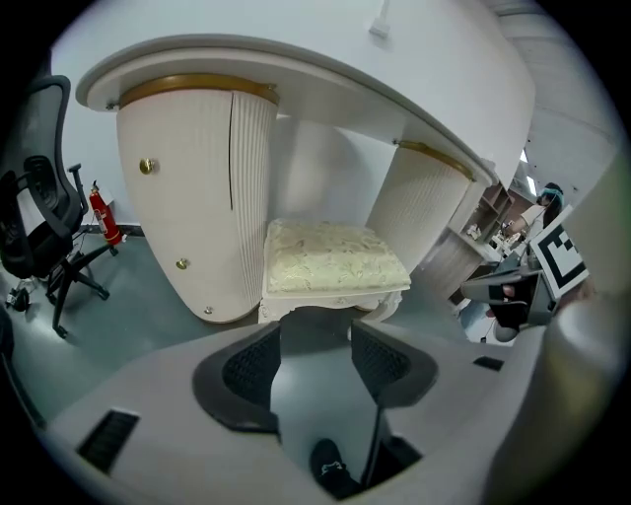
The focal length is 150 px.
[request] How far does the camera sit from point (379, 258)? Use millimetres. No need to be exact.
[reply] The camera is 344 mm from point (379, 258).
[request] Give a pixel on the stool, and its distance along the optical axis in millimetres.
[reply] (331, 264), 295 mm
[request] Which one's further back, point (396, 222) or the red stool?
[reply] I don't see any red stool in this image.
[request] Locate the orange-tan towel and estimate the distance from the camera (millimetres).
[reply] The camera can't see the orange-tan towel from here.
